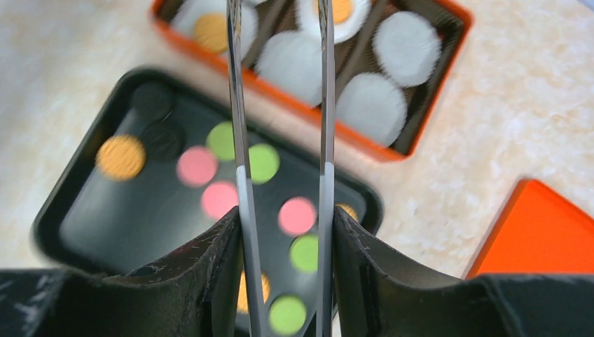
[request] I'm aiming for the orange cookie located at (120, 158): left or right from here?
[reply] left
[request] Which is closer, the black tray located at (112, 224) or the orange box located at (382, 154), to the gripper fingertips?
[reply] orange box
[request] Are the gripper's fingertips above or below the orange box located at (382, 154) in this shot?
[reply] below
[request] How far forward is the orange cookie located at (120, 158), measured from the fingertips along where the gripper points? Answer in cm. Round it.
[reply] 15
